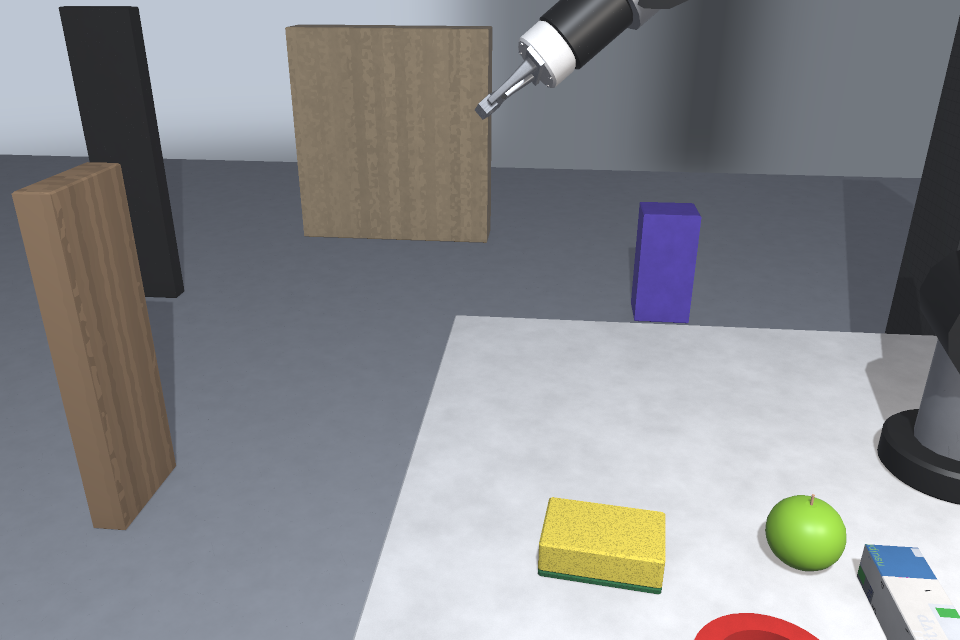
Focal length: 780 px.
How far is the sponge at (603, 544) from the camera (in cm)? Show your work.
Actual span ≈ 10.7 cm
Edge pixels: (540, 536), (664, 553)
Span in pixels = sqrt((664 - 540)^2 + (553 - 536)^2) = 125 px
Depth = focal length * actual span / span in pixels = 780 * 10.7 / 125 = 66.8 cm
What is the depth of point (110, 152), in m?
2.882
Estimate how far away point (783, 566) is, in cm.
70.3
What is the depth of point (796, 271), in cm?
340.5
